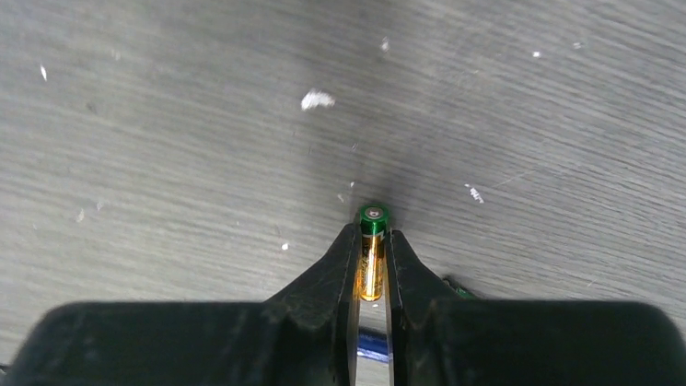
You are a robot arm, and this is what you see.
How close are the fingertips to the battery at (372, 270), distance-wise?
1.3 cm.
